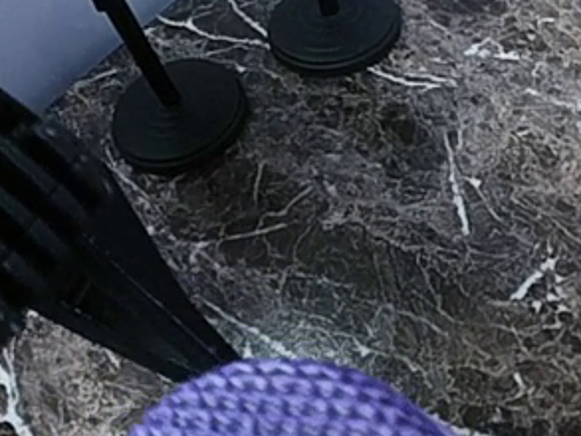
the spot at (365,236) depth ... 45 centimeters
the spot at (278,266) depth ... 45 centimeters
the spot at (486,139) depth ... 47 centimeters
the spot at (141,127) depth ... 52 centimeters
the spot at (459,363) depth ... 39 centimeters
